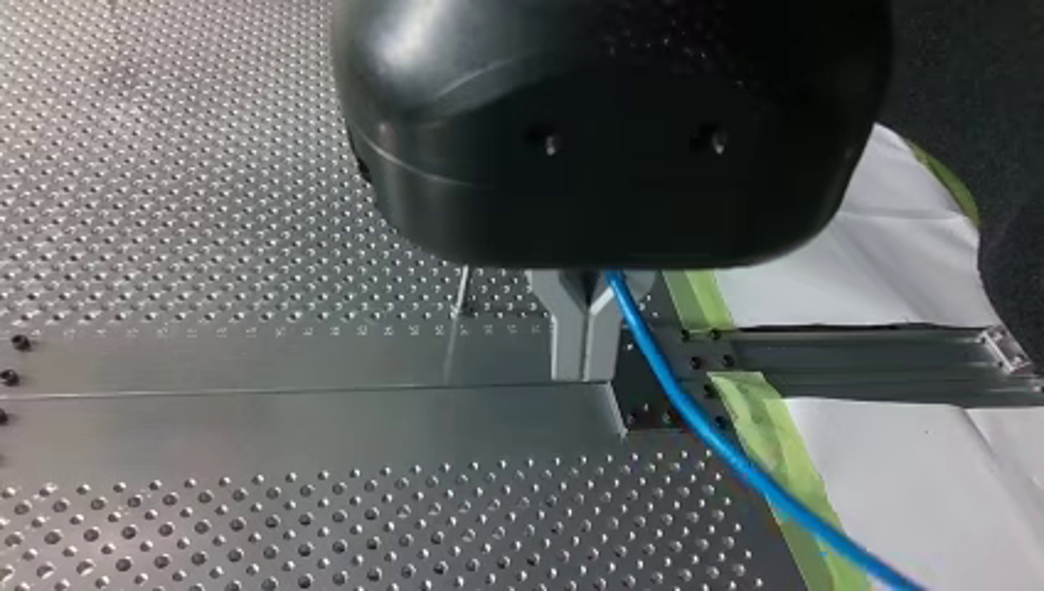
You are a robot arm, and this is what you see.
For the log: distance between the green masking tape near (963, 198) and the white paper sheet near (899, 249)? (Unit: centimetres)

Roughly 16.1 centimetres.

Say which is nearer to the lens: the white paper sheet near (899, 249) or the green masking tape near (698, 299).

The green masking tape.

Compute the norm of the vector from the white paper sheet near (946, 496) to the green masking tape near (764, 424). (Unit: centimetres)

Roughly 15.3 centimetres.

